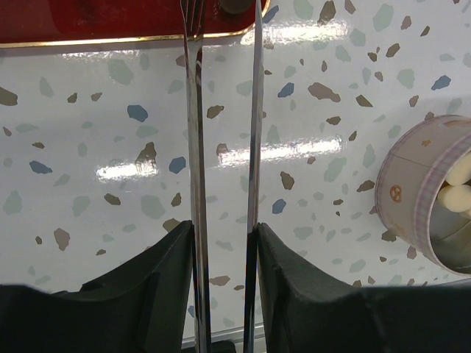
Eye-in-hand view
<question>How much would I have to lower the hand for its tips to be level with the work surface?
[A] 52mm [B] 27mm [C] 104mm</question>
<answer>C</answer>
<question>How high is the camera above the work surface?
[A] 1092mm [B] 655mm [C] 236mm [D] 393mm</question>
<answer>C</answer>
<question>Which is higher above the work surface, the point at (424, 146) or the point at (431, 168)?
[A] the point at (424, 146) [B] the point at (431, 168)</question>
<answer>B</answer>
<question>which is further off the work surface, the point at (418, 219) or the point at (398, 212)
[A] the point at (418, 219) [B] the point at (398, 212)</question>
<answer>A</answer>
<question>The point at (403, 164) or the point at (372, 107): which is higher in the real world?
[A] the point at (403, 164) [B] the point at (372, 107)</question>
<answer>A</answer>
